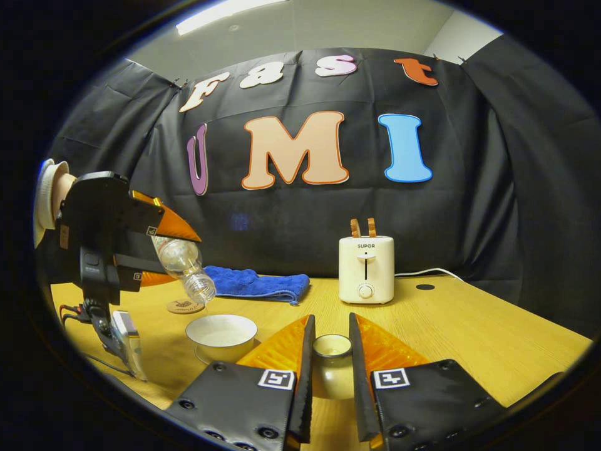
From where the camera stands, is the point at <250, 150> or the ceramic cup at <333, 366> closer? ceramic cup at <333, 366>
how about the point at <251, 170>, is it farther than 40 centimeters from the camera Yes
depth of the point at <375, 244> relative to the point at <457, 353>, how much more
Answer in centimeters. Number only. 24.9
